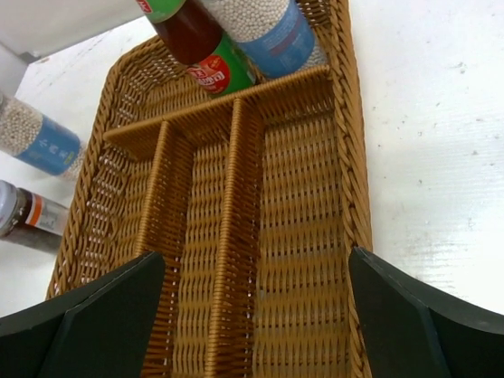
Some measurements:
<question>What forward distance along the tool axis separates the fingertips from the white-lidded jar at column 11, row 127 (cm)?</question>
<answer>The white-lidded jar at column 11, row 127 is 22.8 centimeters ahead.</answer>
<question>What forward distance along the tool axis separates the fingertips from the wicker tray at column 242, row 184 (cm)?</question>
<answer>The wicker tray at column 242, row 184 is 12.8 centimeters ahead.</answer>
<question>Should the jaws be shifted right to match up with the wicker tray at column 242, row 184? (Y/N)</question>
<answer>N.</answer>
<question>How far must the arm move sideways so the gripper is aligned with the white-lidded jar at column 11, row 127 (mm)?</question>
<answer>About 264 millimeters to the left.</answer>
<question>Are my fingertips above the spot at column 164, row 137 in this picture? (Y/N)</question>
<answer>N.</answer>
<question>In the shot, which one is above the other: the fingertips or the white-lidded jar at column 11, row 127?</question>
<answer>The white-lidded jar at column 11, row 127 appears above the fingertips in the shot.</answer>
